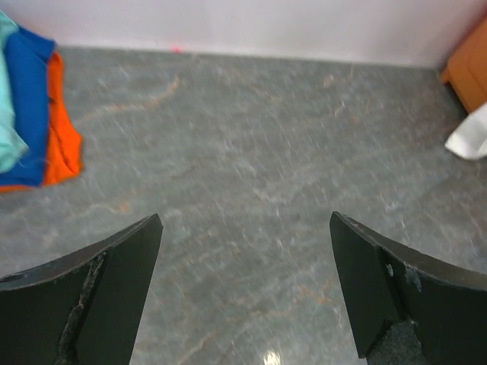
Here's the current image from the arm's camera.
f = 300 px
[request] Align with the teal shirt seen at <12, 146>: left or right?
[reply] left
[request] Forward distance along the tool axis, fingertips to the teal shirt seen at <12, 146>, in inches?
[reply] 5.2 in
